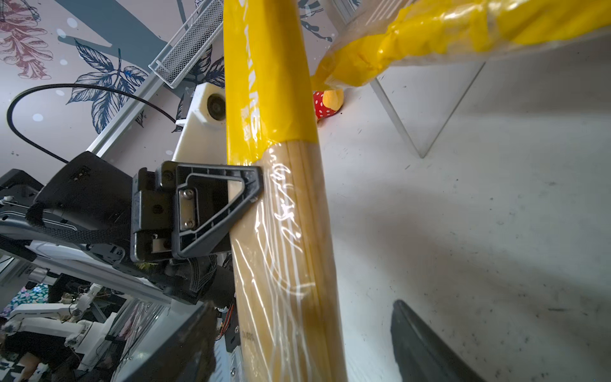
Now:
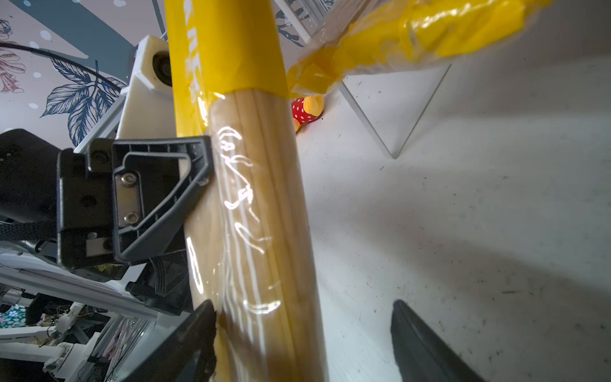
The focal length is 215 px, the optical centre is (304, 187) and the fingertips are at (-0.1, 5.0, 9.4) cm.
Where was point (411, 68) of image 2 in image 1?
[475, 59]
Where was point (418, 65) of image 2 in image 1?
[487, 53]
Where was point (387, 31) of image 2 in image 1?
[454, 16]
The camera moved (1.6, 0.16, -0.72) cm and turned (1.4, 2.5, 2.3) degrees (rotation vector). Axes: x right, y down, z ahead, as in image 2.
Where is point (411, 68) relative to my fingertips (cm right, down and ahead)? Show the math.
Same point in image 1: (475, 59)
Lens distortion: small
Without the rotation = (475, 59) rotated by (-1.4, -2.5, -2.3) degrees = (453, 64)
Disparity in x = 453 - 411 = 42 px
Pixels from centre = 453 - 304 = 149 px
Depth = (focal length × move right - pixels from centre × move ahead) / disparity = (215 × 1.6 - 149 × (-0.72)) / 42 = (344 - (-107.28)) / 42 = 451.28 / 42 = 10.7 cm
Right of the camera ≈ 5.3 cm
Down from the camera ≈ -5.6 cm
From the fingertips = (right, down, depth) - fingertips = (5.3, -5.6, 10.7) - (-0.1, 5.0, 9.4) = (5.4, -10.6, 1.3) cm
If I closed now, would that point be between the fingertips? no
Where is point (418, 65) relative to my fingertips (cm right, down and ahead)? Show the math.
Same point in image 1: (487, 53)
Lens distortion: small
Without the rotation = (487, 53) rotated by (-1.4, -2.5, -2.3) degrees = (464, 58)
Disparity in x = 464 - 418 = 46 px
Pixels from centre = 464 - 304 = 160 px
Depth = (focal length × move right - pixels from centre × move ahead) / disparity = (215 × 1.6 - 160 × (-0.72)) / 46 = (344 - (-115.2)) / 46 = 459.2 / 46 = 10.0 cm
Right of the camera ≈ 5.3 cm
Down from the camera ≈ -5.3 cm
From the fingertips = (right, down, depth) - fingertips = (5.3, -5.3, 10.0) - (-0.1, 5.0, 9.4) = (5.4, -10.3, 0.6) cm
If I closed now, would that point be between the fingertips? no
